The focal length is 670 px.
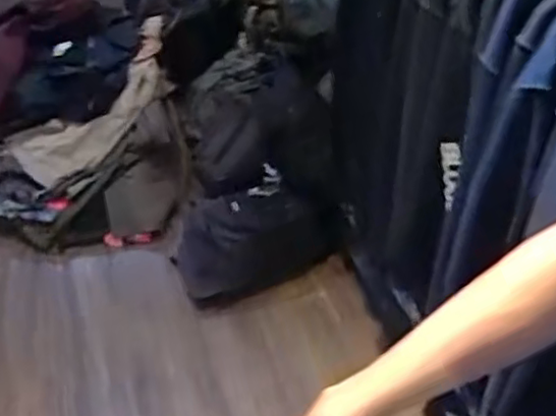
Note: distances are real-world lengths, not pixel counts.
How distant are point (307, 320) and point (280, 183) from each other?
0.403 meters

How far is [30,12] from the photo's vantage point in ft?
6.950

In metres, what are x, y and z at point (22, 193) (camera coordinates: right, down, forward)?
(-0.804, -0.046, 2.137)

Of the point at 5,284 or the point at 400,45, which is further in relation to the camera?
the point at 5,284

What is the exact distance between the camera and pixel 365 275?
191.0 centimetres

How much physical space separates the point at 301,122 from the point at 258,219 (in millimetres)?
289

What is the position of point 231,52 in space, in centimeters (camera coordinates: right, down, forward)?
(-15.5, -52.1, 223.2)

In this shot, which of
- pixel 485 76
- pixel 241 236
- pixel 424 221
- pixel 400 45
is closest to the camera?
pixel 485 76

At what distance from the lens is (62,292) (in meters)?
1.995

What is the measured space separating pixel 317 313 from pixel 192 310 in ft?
1.160

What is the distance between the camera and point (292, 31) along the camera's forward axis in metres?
2.125

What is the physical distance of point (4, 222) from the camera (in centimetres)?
223.1

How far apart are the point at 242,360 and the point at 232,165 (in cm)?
61.4

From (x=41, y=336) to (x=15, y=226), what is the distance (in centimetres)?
47.3

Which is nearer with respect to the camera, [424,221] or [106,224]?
[424,221]

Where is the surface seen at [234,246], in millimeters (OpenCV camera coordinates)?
(-116, 104, 1812)

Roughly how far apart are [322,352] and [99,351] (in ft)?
2.068

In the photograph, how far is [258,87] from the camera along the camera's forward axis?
204.1 centimetres

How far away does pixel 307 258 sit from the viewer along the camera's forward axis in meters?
1.961

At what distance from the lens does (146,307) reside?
1976 millimetres

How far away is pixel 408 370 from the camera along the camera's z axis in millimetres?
502

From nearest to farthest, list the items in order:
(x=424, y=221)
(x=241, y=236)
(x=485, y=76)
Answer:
(x=485, y=76)
(x=424, y=221)
(x=241, y=236)

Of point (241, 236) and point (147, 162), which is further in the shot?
point (147, 162)
